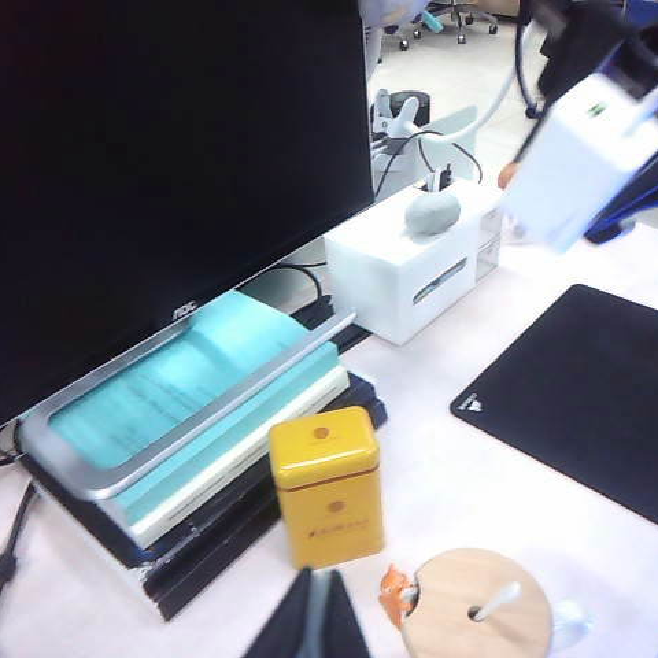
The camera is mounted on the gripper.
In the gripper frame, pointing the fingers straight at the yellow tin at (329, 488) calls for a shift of 1.3 in left and 10.5 in down.
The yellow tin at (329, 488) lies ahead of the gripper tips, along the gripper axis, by 12.0 in.
